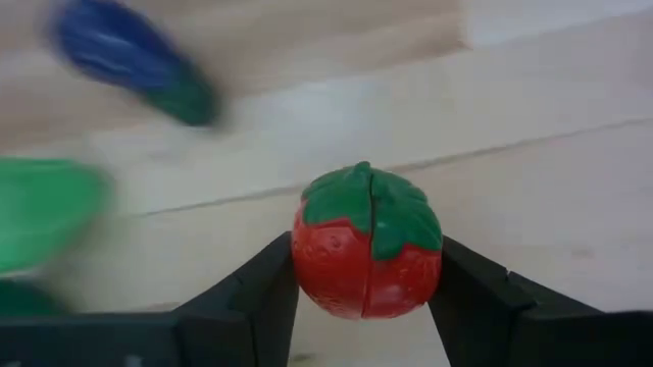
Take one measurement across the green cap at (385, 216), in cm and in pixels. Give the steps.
Physical size ≈ 3.7 cm
Endpoints: (315, 180), (441, 245)
Size in pixels = √((441 − 315)² + (245 − 180)²) = 142 px
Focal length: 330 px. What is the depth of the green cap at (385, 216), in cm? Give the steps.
Depth = focal length × physical size ÷ size in pixels = 330 × 3.7 ÷ 142 = 8.6 cm
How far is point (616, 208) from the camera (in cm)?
13.4
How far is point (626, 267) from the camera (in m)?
0.133
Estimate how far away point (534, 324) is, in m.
0.053
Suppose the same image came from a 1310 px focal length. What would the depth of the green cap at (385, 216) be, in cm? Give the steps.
Depth = focal length × physical size ÷ size in pixels = 1310 × 3.7 ÷ 142 = 34.1 cm
